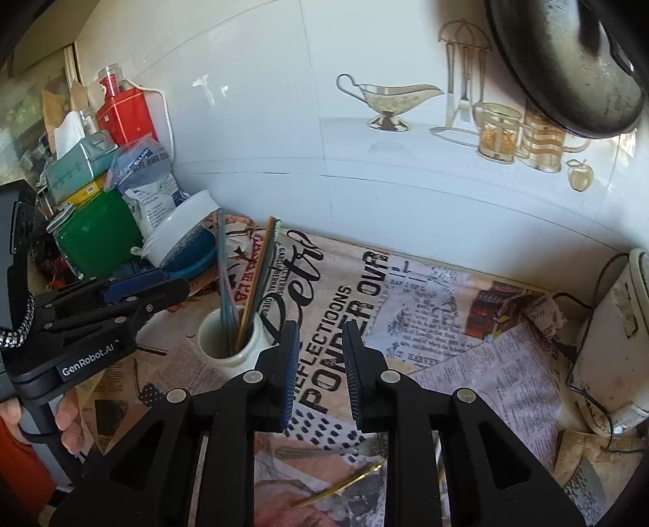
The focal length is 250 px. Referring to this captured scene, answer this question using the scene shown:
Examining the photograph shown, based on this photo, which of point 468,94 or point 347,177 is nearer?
point 468,94

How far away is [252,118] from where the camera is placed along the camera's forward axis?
0.343 m

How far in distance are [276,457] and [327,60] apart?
1.668 feet

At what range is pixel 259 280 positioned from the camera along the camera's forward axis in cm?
28.2

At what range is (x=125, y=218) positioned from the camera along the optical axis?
40.9cm

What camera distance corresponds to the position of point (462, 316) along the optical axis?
0.352 m

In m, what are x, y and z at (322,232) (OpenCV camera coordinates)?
(0.008, -0.065, 0.461)

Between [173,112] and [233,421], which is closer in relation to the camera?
[233,421]

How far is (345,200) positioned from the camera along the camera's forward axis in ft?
1.281

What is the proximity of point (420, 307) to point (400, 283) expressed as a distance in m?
0.059

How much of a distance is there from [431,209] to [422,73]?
7.63 inches

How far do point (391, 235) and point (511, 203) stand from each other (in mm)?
203

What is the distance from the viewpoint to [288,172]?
396 mm

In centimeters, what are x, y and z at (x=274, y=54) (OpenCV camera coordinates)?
(-5.9, -29.5, 25.0)

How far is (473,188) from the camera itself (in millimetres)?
276

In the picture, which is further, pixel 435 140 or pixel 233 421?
pixel 435 140

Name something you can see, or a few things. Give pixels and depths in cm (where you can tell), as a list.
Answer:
- gold utensil (344, 483)
- white cup (234, 345): 31.3 cm
- red tin (127, 112)
- green box (97, 234)

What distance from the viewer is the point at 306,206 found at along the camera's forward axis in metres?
0.433
